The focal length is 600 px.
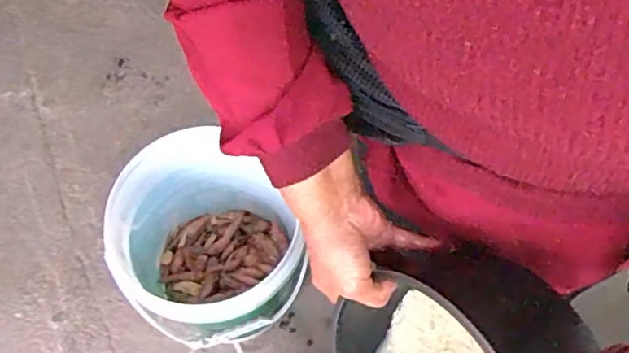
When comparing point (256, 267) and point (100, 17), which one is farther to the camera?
point (100, 17)

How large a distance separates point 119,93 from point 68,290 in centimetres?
47.1

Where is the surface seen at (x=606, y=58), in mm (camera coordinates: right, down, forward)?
(102, -41, 212)

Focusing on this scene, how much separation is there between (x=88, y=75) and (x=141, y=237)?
0.542 meters

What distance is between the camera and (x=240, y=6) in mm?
389

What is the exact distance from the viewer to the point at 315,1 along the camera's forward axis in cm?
42.2

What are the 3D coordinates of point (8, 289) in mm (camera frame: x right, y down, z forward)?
(-609, 226, 1190)

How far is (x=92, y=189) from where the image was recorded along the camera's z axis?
1.296 metres

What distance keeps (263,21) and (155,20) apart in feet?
3.943

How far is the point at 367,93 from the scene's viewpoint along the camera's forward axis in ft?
1.433

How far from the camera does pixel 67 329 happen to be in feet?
3.790

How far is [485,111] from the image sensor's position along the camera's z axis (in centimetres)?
26.5

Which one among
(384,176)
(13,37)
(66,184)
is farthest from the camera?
(13,37)

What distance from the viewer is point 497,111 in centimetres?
25.9

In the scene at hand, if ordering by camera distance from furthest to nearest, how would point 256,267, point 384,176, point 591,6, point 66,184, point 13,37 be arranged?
point 13,37
point 66,184
point 256,267
point 384,176
point 591,6

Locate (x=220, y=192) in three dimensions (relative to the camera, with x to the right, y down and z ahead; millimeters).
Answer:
(-180, 30, 1148)

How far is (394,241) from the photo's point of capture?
514 mm

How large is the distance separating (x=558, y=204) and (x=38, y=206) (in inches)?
45.53

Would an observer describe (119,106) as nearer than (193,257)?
No

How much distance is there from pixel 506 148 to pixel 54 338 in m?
1.089

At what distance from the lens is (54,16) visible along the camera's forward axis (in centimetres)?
150.6

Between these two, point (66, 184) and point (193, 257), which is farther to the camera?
point (66, 184)

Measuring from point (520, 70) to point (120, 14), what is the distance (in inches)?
57.49
